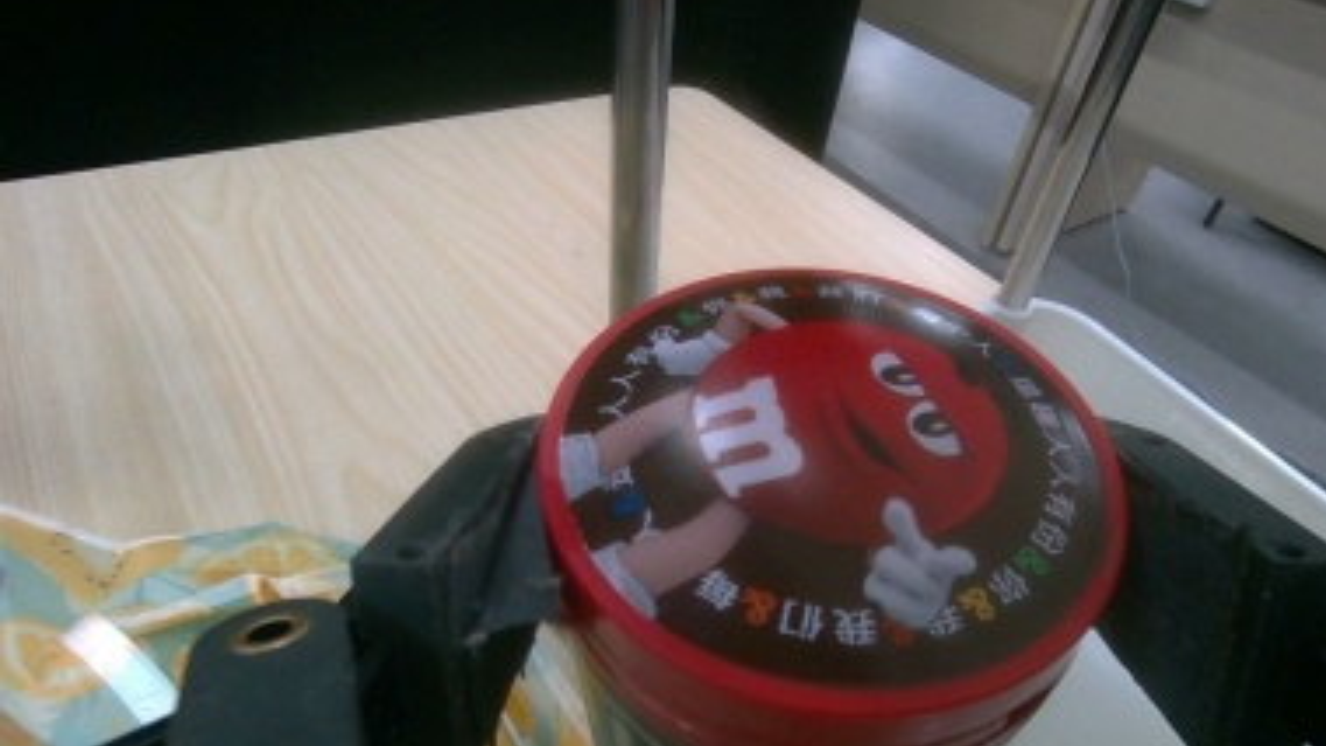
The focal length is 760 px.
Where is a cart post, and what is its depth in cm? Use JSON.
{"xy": [638, 148], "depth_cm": 16.4}
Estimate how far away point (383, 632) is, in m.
0.066
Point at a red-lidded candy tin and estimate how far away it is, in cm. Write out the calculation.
Pixel: (830, 499)
Edges: (554, 548), (1121, 548)
Size in pixels = 1121 - 554 = 567 px
True size: about 5.6 cm
Depth = focal length * true size / size in pixels = 760 * 5.6 / 567 = 7.5 cm
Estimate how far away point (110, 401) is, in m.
0.297
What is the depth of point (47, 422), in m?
0.286
